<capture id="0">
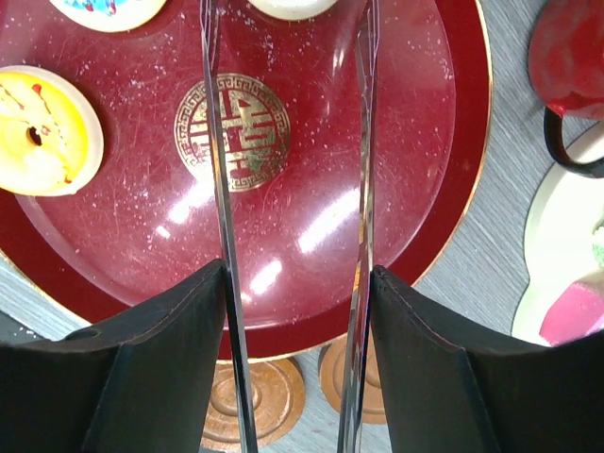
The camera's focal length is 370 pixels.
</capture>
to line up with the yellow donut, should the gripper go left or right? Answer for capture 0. left
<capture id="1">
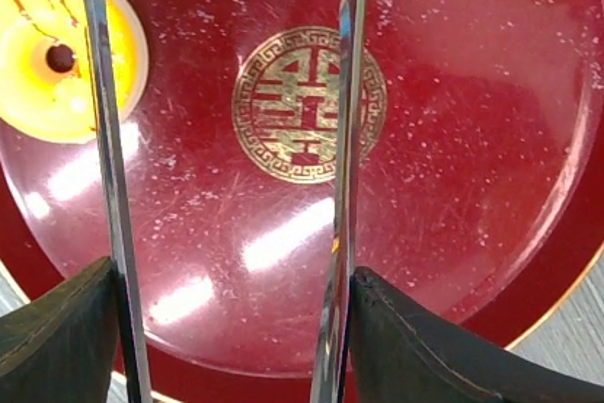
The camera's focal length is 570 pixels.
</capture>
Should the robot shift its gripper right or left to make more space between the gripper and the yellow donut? right
